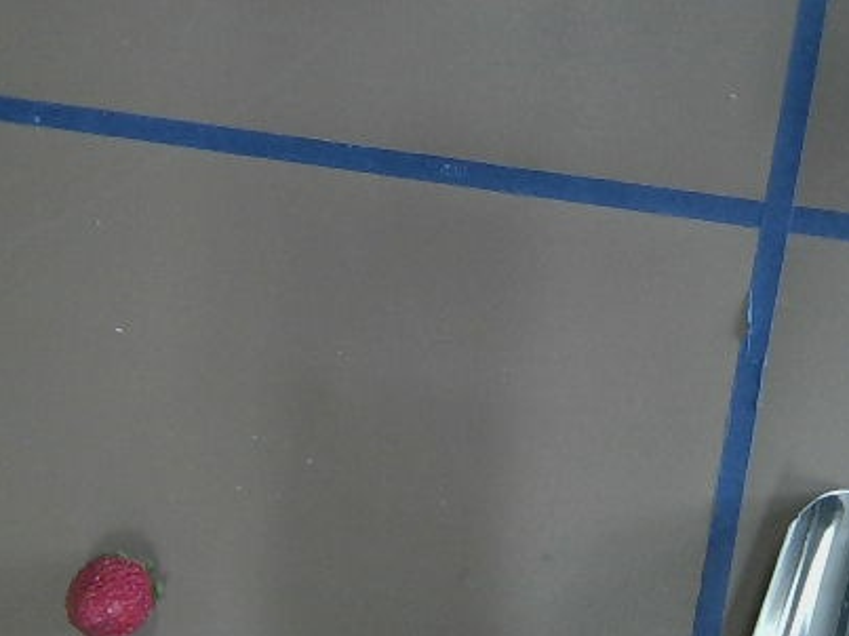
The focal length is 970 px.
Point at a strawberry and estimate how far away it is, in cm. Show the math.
Pixel: (112, 594)
Edges: (75, 579), (148, 616)
Apparent size = sqrt((148 - 75)**2 + (616 - 579)**2) = 82 px
Actual size ~ 3.0 cm
Depth = focal length * actual size / apparent size = 970 * 3.0 / 82 = 35.5 cm
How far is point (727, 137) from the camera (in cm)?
35.7
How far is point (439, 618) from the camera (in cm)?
36.9
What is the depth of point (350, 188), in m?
0.37
